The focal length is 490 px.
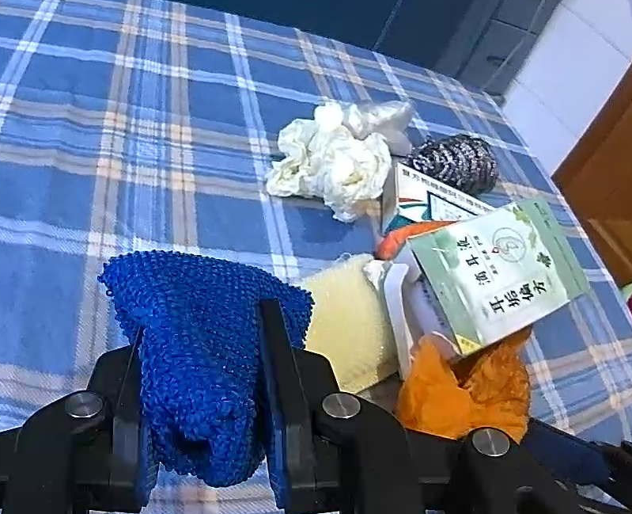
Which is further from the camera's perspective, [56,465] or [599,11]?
[599,11]

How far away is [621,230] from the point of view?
49.24 inches

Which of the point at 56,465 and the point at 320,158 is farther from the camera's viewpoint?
the point at 320,158

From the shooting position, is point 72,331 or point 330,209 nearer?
point 72,331

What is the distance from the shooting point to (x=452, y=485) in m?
0.075

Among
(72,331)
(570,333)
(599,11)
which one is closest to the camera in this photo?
(72,331)

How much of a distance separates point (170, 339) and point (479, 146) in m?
0.283

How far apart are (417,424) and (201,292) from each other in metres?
0.108

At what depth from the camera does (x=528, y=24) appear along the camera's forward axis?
3.871 feet

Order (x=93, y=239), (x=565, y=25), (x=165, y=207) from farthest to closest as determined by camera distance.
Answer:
(x=565, y=25), (x=165, y=207), (x=93, y=239)

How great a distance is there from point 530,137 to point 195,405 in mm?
1599

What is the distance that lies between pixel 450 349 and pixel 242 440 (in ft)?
0.409

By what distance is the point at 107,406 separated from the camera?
0.075 metres

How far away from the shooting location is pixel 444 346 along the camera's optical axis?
0.629 feet

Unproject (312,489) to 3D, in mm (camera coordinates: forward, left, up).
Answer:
(72, -1, -37)

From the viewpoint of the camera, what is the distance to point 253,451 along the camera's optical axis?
0.297ft

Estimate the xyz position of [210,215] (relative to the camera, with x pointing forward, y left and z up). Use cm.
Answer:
(23.0, 5.0, 2.0)

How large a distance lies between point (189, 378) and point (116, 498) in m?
0.027

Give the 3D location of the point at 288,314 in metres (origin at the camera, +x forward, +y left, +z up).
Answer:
(0.128, 0.007, -0.015)

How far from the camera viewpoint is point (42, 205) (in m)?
0.190

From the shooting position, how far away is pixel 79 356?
160mm

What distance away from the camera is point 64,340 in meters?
0.161

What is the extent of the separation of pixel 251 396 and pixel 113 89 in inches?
9.20
